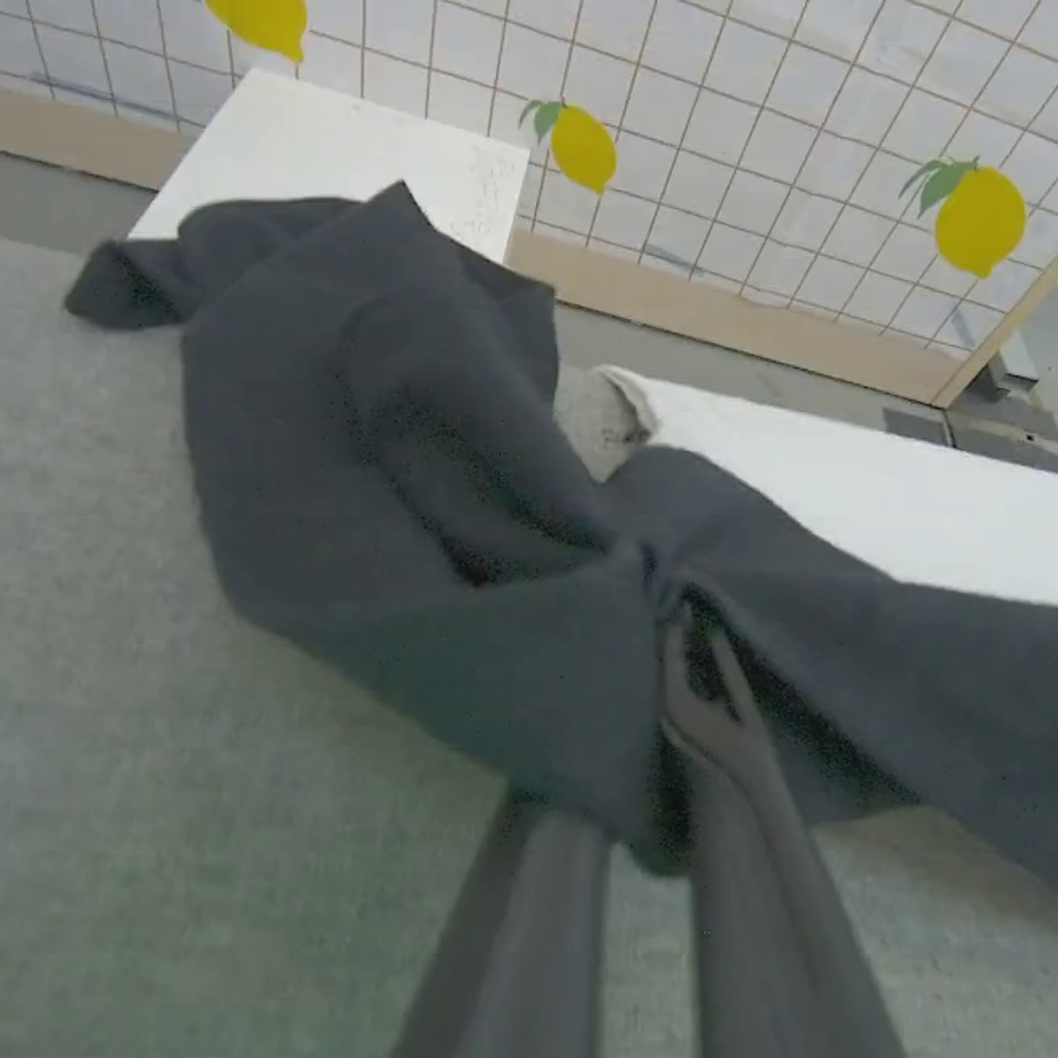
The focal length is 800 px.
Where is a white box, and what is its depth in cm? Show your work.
Pixel: (338, 152)
Opposite edges: (186, 152), (525, 175)
Apparent size = sqrt((525 - 186)**2 + (175 - 152)**2) = 340 px
Actual size ~ 22.8 cm
Distance = focal length * actual size / apparent size = 800 * 22.8 / 340 = 53.6 cm
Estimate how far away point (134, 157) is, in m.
0.633
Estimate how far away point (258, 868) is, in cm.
11.8
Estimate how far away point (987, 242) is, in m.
0.646
